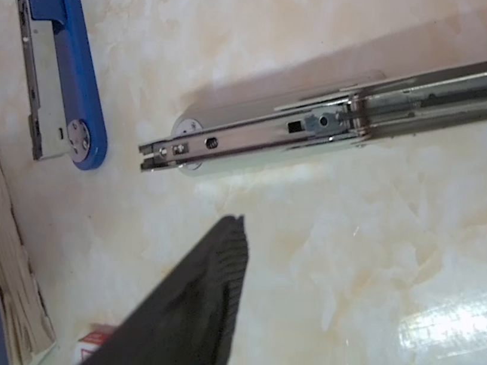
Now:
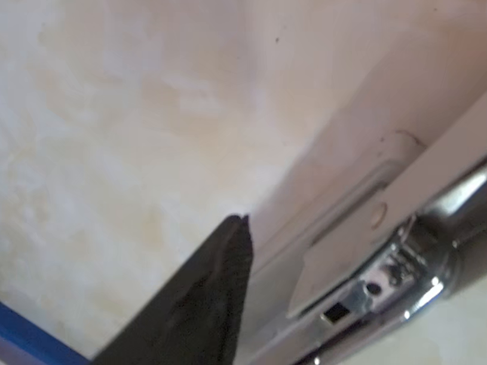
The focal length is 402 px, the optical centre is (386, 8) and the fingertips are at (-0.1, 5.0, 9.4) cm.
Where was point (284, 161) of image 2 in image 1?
[315, 51]
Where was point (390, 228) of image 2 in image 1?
[347, 90]
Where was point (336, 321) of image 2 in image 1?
[292, 132]
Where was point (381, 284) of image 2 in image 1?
[328, 120]
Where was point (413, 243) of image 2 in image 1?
[354, 108]
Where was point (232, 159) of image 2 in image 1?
[290, 33]
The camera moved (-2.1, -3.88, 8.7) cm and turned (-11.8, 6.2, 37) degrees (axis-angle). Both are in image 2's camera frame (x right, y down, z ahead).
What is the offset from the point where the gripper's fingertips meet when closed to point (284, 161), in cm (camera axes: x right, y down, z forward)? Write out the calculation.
Same point in image 1: (315, 51)
Lens distortion: small
With the camera's turn undone = (315, 51) rotated by (11.8, -6.2, -37) degrees = (288, 22)
Disparity in y = 22 - 161 = -139 px
Pixels from centre = 22 - 8 = 14 px
Depth = (focal length * move down - pixels from centre * move ahead) / disparity = (402 * (-3.88) - 14 * 8.7) / (-139) = (-1559.76 - 121.8) / (-139) = -1681.56 / (-139) = 12.1 cm
Right of the camera ~ -3.1 cm
Down from the camera ~ 4.3 cm
Offset = (right, down, depth) - fingertips = (-3.1, 4.3, 12.1) - (-0.1, 5.0, 9.4) = (-3.0, -0.7, 2.7) cm
Between the fingers? no
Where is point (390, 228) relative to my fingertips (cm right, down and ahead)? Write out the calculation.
Same point in image 1: (347, 90)
Lens distortion: small
With the camera's turn undone = (347, 90) rotated by (11.8, -6.2, -37) degrees = (338, 32)
Disparity in y = 32 - 228 = -196 px
Pixels from centre = 32 - 8 = 24 px
Depth = (focal length * move down - pixels from centre * move ahead) / disparity = (402 * (-3.88) - 24 * 8.7) / (-196) = (-1559.76 - 208.8) / (-196) = -1768.56 / (-196) = 9.0 cm
Right of the camera ~ 0.1 cm
Down from the camera ~ 4.6 cm
Offset = (right, down, depth) - fingertips = (0.1, 4.6, 9.0) - (-0.1, 5.0, 9.4) = (0.2, -0.4, -0.4) cm
Between the fingers? yes
